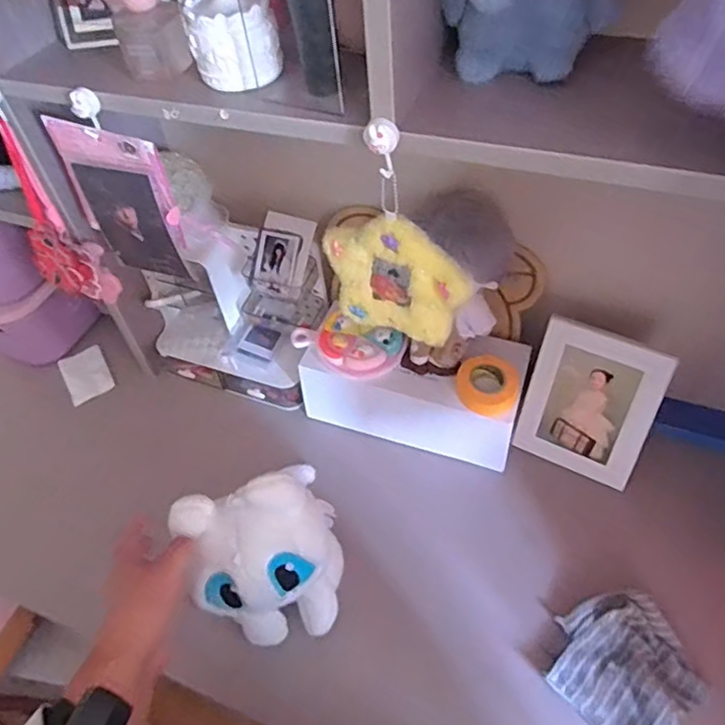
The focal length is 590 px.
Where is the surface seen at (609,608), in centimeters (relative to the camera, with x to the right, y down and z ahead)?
(26.1, 25.6, 66.5)

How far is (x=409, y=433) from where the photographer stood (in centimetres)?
82.4

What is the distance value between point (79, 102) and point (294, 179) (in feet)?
1.261

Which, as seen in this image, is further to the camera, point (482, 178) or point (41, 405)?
point (41, 405)

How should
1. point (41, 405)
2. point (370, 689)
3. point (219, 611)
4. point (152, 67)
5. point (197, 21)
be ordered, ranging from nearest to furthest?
point (197, 21), point (152, 67), point (219, 611), point (370, 689), point (41, 405)

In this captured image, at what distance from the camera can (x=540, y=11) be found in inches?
16.61

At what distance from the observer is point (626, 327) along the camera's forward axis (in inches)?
28.95

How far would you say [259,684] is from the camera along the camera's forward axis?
0.670 metres

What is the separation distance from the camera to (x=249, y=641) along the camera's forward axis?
0.680 m

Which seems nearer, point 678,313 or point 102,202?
point 102,202

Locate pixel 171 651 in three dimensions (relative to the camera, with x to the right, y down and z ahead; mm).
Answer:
(-200, 298, 657)

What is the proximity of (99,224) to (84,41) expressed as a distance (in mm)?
192

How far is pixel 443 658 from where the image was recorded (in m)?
0.670

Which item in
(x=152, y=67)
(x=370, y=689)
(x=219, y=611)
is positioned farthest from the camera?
(x=370, y=689)

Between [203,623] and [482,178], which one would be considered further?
[482,178]

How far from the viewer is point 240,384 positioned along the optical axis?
0.899 m

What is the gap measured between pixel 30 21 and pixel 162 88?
0.176 metres

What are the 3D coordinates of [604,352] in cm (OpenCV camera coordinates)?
(28.6, -1.4, 70.9)

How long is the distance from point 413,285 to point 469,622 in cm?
38.8

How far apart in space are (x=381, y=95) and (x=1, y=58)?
410mm

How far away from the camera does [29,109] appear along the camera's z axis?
587 millimetres

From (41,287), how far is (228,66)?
541 millimetres

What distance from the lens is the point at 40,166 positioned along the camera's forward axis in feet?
2.068
